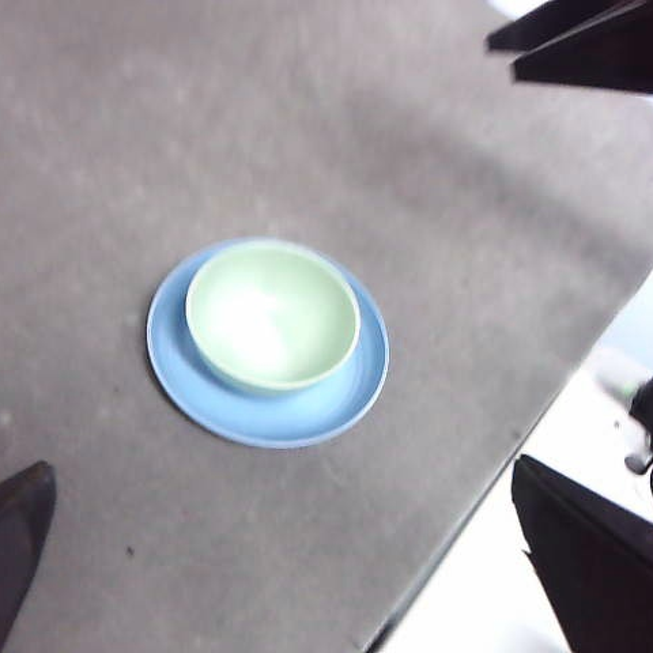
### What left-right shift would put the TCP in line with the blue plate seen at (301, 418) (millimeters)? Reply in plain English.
The lateral move that lines the hand up with the blue plate seen at (301, 418) is 11 mm to the right.

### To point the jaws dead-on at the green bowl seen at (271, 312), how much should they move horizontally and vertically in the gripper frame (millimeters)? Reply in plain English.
To line the gripper up with the green bowl seen at (271, 312) in its own frame, it should move 14 mm to the left and 104 mm down.

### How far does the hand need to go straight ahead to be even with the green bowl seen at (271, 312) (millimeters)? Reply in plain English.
The remaining forward travel before the fingers are even with the green bowl seen at (271, 312) is 401 mm.

